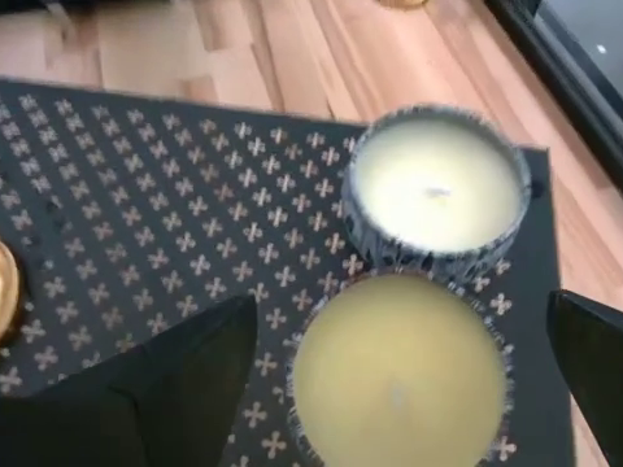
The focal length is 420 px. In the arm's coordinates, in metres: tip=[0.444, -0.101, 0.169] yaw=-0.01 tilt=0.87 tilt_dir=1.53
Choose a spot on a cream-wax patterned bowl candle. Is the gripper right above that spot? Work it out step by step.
Cream-wax patterned bowl candle: pixel (438, 179)
Where the gripper would land: (404, 315)
Offset right in the image ≈ 0.013 m
Offset up in the image ≈ 0.046 m
Image right, in the arm's axes = (cos(yaw), sin(yaw)) = (cos(-0.01), sin(-0.01)) = (1.000, -0.010)
Image up, in the arm's axes = (-sin(yaw), cos(yaw)) = (0.010, 1.000)
Move = offset right · image right + offset up · image up = 0.013 · (1.000, -0.010) + 0.046 · (0.010, 1.000) = (0.013, 0.046) m
New position = tip + move = (0.444, -0.101) + (0.013, 0.046) = (0.457, -0.055) m
Length of the move = √(0.013² + 0.046²) = 0.048 m
Lined up (within 0.02 m)? 0.048 ≥ 0.02, so no
